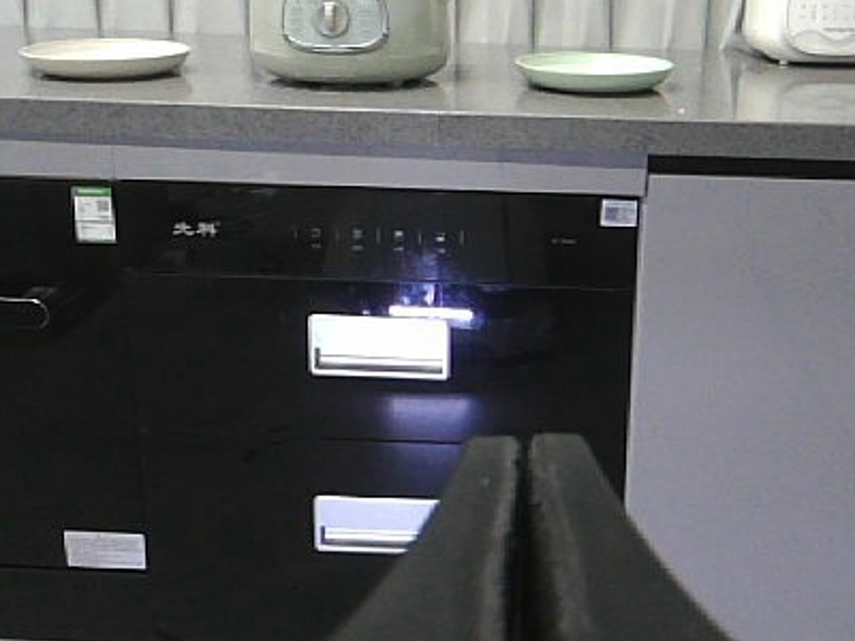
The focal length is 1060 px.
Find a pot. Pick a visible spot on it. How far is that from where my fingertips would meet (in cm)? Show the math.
Where the fingertips would meet: pixel (530, 515), depth ≈ 12.0 cm
Pot: pixel (321, 24), depth ≈ 118.6 cm
Ahead = object depth - fingertip depth = 118.6 - 12.0 = 106.6 cm
Right of the fingertips ≈ -23.3 cm
Down from the fingertips ≈ -28.4 cm
Straight-line distance = √(ahead² + right² + down²) = √(106.6² + (-23.3)² + (-28.4)²) = 112.8 cm
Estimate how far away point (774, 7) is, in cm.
150.5
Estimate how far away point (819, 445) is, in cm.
127.1
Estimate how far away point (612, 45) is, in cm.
176.3
